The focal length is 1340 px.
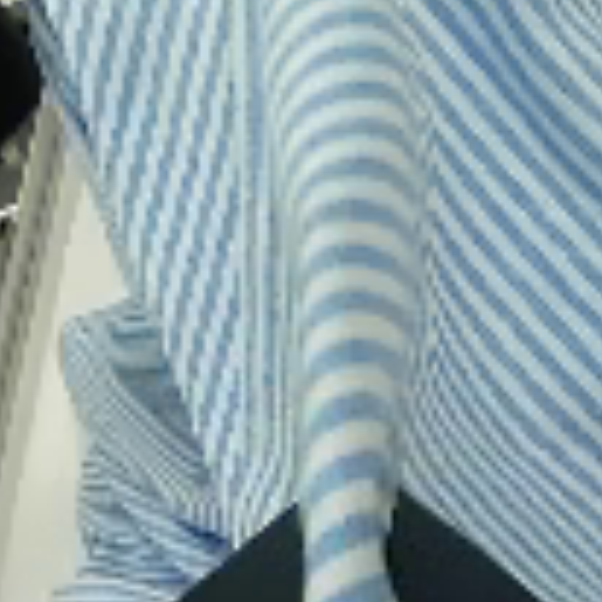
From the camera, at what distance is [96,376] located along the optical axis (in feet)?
1.545

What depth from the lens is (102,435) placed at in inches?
18.37

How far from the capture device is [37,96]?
69.2 cm

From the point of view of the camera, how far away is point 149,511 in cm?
44.6

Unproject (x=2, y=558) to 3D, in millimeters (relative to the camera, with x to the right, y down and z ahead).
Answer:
(-112, 97, 505)

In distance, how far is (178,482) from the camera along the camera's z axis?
43.5cm

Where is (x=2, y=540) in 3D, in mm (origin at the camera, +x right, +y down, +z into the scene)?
(-113, 92, 511)

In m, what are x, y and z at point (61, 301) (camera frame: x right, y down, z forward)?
(-0.106, 0.000, 0.599)

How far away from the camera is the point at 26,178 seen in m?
0.652

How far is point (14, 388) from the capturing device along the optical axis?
0.569 meters

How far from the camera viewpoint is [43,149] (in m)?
0.673

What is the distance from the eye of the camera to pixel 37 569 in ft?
1.611
